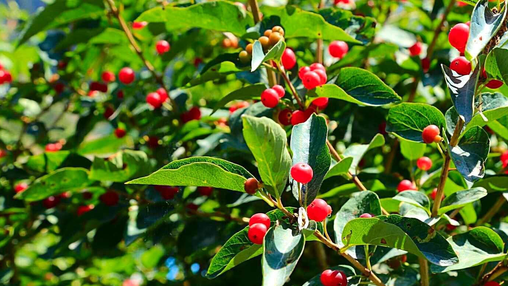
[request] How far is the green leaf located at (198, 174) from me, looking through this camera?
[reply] About 31.4 cm.
